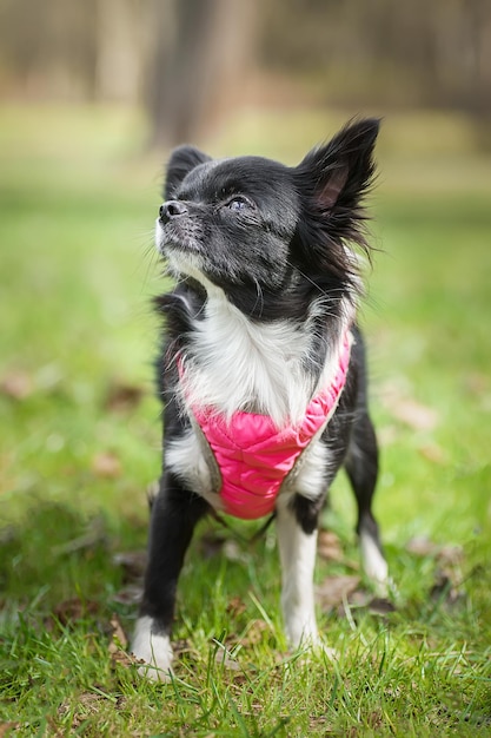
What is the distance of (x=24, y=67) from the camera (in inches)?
1161

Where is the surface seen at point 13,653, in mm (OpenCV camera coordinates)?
(-710, 871, 2564)

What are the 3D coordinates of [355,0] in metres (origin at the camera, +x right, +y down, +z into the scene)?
(3.56, -11.97, 27.23)

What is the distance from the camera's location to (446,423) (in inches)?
186

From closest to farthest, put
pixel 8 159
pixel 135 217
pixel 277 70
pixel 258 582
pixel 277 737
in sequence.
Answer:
pixel 277 737
pixel 258 582
pixel 135 217
pixel 8 159
pixel 277 70

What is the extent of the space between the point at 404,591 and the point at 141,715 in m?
1.25

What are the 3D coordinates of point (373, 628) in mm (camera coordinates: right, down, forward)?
(445, 900, 2902)

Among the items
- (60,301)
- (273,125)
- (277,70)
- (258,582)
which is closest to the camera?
(258,582)

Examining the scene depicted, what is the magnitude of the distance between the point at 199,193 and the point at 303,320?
51 centimetres

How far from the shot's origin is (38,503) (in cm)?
364

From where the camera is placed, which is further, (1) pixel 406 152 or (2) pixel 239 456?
(1) pixel 406 152

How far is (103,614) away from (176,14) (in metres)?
13.5

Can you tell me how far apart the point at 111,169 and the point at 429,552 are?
14.2m

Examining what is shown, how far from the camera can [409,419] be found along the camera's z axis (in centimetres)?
473

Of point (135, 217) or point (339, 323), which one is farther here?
point (135, 217)

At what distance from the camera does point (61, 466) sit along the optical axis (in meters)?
4.16

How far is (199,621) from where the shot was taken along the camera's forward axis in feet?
9.18

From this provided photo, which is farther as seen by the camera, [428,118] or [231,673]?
[428,118]

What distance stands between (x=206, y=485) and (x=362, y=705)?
2.61 ft

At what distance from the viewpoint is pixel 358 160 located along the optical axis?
2.56m

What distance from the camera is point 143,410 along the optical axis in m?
4.89

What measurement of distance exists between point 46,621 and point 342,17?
1092 inches

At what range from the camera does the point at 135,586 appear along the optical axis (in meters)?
3.16
